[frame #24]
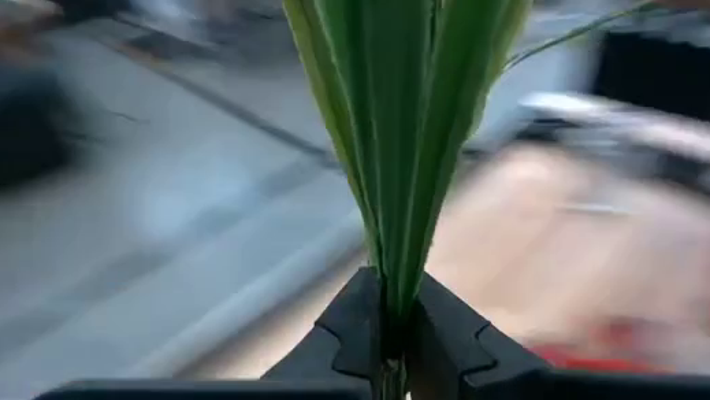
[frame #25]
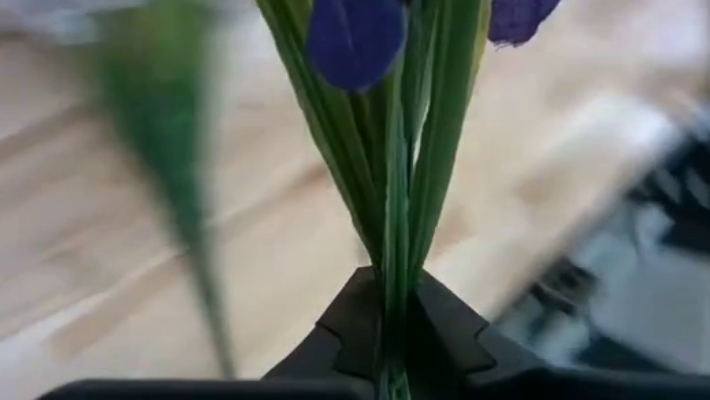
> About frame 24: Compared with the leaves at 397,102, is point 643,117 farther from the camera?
Yes.
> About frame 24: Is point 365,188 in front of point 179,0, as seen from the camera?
Yes.
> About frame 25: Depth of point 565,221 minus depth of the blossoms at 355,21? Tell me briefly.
37.6 centimeters more distance.
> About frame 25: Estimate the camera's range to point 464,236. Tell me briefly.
Around 37.1 centimeters.
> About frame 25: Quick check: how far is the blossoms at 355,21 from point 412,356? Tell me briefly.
Roughly 6.1 centimeters in a straight line.
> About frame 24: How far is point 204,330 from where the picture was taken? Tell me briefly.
Approximately 156.4 centimeters.
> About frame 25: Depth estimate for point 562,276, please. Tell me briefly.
It's about 44.5 centimeters away.
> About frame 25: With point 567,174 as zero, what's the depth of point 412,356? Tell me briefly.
About -35.7 centimeters.
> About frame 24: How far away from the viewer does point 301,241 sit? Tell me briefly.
189.9 centimeters from the camera.
